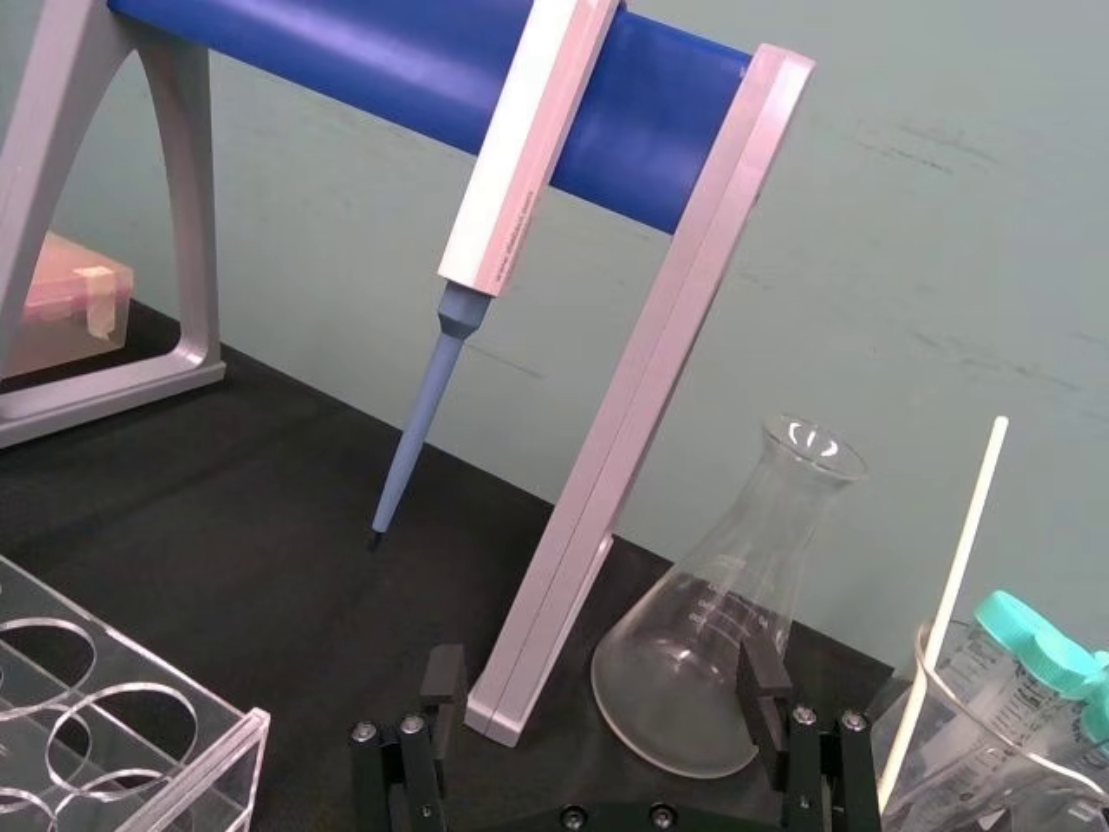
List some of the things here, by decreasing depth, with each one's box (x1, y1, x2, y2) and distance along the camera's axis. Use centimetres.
1. pink plastic box: [3, 232, 133, 378], 39.9 cm
2. blue grey pipette stand: [0, 0, 225, 447], 28.1 cm
3. glass beaker: [591, 416, 866, 778], 27.8 cm
4. glass beaker: [872, 624, 1106, 832], 24.3 cm
5. pipette: [369, 0, 620, 549], 21.9 cm

